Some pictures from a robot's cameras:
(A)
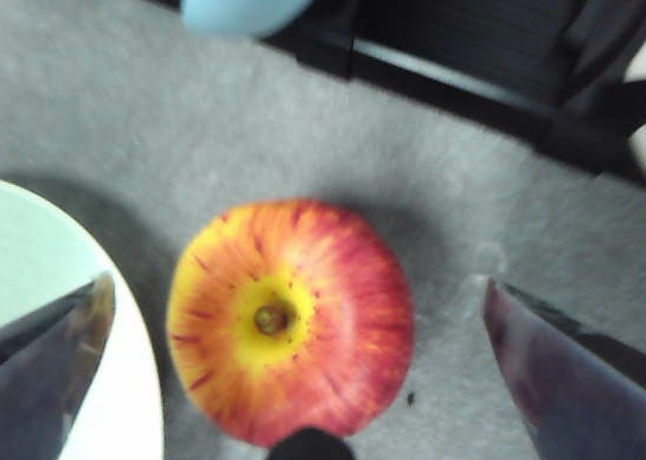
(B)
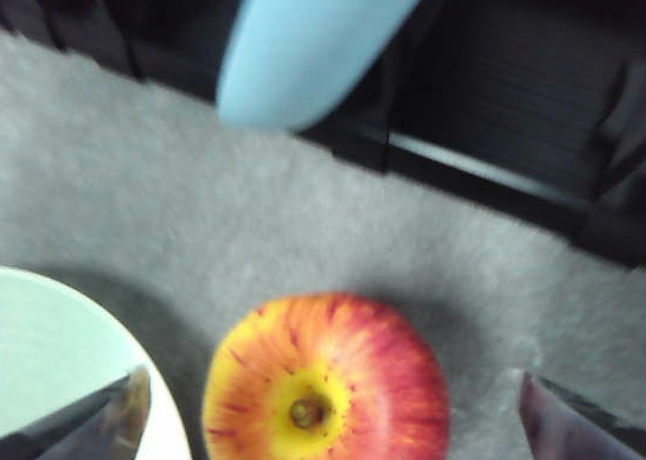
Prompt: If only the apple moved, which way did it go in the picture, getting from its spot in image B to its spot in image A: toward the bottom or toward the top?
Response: toward the top

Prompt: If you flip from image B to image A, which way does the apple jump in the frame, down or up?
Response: up

